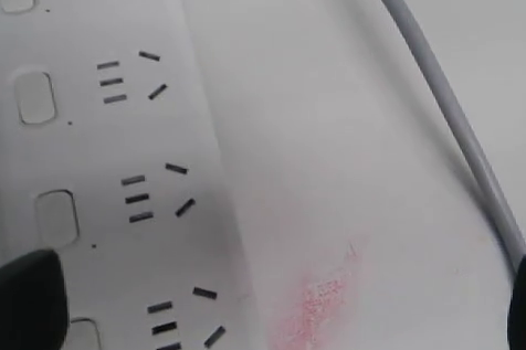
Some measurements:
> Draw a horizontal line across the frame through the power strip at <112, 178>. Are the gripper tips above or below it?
below
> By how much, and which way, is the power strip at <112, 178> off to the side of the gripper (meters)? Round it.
0.06 m left
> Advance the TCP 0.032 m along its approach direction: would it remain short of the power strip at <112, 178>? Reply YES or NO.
YES
